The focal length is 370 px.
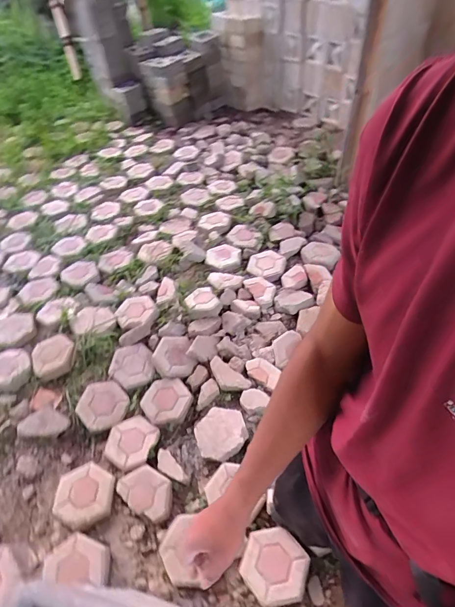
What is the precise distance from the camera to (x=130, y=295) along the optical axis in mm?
1974

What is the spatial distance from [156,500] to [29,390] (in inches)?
29.30

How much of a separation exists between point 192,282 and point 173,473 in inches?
38.85

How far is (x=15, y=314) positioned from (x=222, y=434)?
1210 millimetres

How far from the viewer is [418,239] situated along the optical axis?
232 millimetres

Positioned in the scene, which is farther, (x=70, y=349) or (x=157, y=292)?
(x=157, y=292)

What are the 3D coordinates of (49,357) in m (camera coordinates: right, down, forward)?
(-0.814, 0.245, 1.700)

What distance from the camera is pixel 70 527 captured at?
1304mm

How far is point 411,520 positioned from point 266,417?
20.1 centimetres

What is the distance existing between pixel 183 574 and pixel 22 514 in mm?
648

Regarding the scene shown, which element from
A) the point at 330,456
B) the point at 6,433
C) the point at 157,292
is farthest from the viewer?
the point at 157,292

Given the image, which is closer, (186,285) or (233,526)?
(233,526)

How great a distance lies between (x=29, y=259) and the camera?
217.0cm

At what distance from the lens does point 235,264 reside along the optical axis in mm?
2118

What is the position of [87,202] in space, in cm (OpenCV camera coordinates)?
(-98.2, -70.7, 261.2)

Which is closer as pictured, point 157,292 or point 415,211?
point 415,211

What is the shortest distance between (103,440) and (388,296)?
1.525 m

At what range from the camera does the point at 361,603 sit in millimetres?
570

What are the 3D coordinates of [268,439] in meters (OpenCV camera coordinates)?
(0.054, 0.178, 0.488)

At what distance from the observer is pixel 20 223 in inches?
95.49

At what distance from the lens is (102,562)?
1.210 m

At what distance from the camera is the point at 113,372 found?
166.8cm

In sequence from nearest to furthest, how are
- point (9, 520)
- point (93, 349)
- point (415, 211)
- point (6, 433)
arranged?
point (415, 211) → point (9, 520) → point (6, 433) → point (93, 349)
